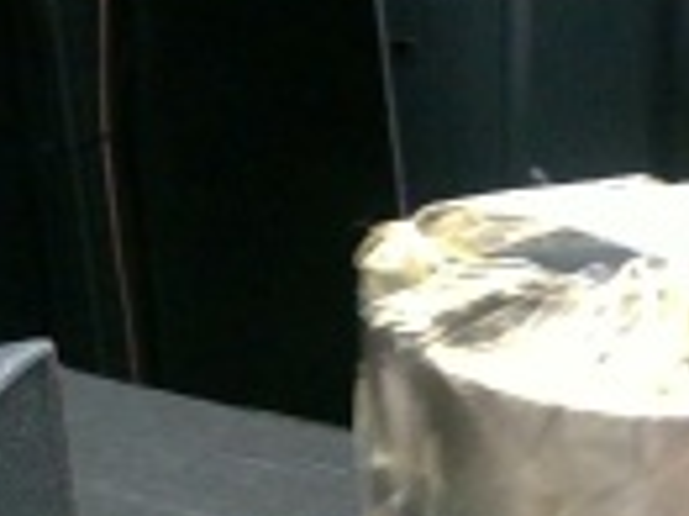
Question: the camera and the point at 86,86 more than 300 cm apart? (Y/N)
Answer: N

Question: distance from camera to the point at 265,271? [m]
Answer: roughly 1.324 m

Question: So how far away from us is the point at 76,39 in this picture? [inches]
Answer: roughly 54.6 in

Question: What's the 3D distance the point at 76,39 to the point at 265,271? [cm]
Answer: roughly 34.8 cm

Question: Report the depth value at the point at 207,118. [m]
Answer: roughly 1.333 m

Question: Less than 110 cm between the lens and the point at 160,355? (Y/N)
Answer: N

